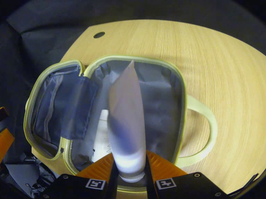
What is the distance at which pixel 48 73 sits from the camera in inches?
11.31

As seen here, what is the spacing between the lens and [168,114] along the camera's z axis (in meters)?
0.22

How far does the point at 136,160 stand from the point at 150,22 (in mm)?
528

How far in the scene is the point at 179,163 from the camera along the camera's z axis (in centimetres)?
15.2

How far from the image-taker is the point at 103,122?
21.1 centimetres

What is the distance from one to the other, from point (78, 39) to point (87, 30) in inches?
3.33

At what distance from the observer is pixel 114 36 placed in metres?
0.38

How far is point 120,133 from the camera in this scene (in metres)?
0.09

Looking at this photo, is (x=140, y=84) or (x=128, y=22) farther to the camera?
(x=128, y=22)

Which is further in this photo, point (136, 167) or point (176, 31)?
point (176, 31)

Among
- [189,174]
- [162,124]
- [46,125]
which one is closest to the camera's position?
[189,174]

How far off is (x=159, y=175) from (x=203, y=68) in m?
0.31

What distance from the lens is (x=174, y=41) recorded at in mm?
308

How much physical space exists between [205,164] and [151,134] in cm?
17.2

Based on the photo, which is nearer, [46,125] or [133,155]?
[133,155]

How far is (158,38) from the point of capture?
0.33 meters

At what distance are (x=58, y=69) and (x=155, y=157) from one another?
375mm

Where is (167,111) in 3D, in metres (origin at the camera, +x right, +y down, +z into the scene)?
(0.072, 0.029, 0.222)

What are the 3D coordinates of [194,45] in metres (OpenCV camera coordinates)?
(0.205, -0.206, 0.289)

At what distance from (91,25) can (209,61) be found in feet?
1.90

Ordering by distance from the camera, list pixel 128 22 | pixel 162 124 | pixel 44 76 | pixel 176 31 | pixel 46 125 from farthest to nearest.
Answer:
1. pixel 128 22
2. pixel 176 31
3. pixel 44 76
4. pixel 46 125
5. pixel 162 124

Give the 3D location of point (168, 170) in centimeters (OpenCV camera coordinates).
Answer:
(3.6, 7.7, 8.4)

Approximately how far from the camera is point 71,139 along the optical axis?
0.615 ft
